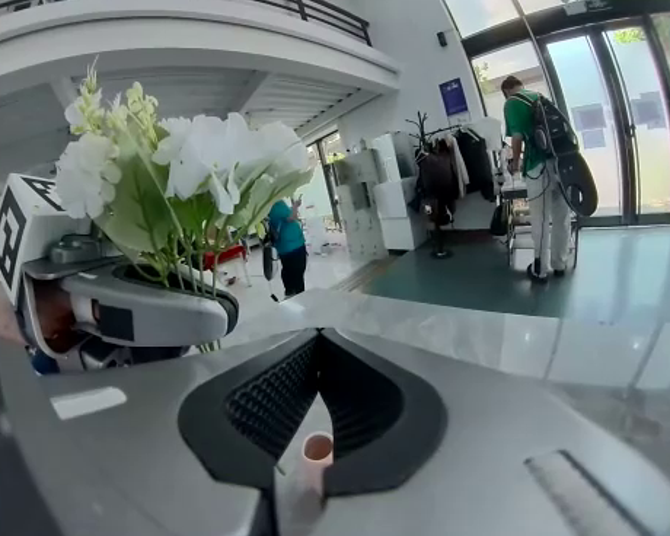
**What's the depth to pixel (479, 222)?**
251.4 cm

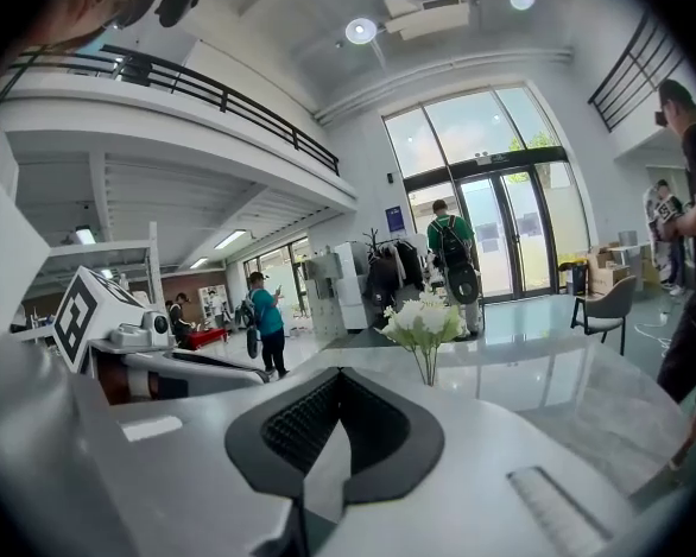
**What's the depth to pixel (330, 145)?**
366.8 cm

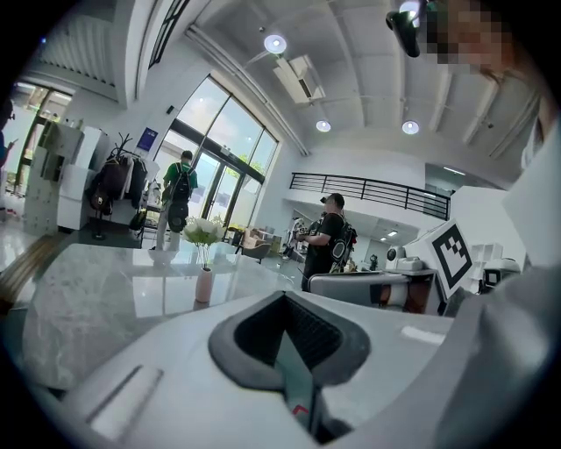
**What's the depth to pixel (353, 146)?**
449.7 cm

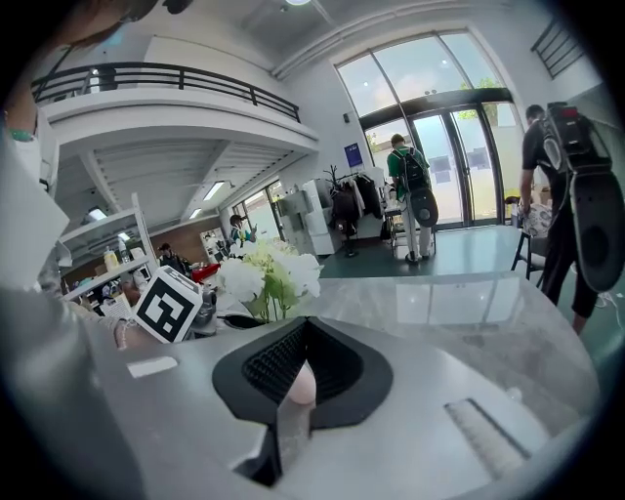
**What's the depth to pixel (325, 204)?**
317.2 cm

